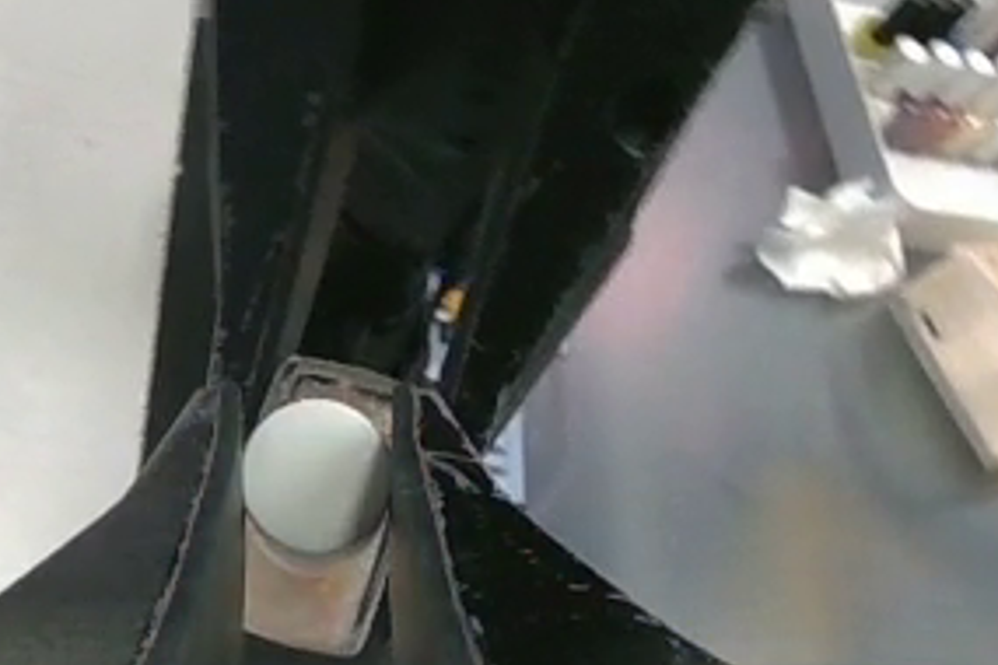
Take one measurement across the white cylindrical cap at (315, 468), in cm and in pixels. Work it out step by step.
Real size ≈ 1.6 cm
Edges: (315, 400), (315, 554)
Size in the image = 554 - 400 = 154 px
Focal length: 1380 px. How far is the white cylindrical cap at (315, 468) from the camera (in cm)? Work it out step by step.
Distance = focal length · real size / size in the image = 1380 · 1.6 / 154 = 14.3 cm
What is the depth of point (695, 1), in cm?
15.2
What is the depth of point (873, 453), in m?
0.673
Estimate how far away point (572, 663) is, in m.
0.078
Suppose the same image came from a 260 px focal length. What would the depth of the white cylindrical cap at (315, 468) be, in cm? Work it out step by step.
Distance = focal length · real size / size in the image = 260 · 1.6 / 154 = 2.7 cm
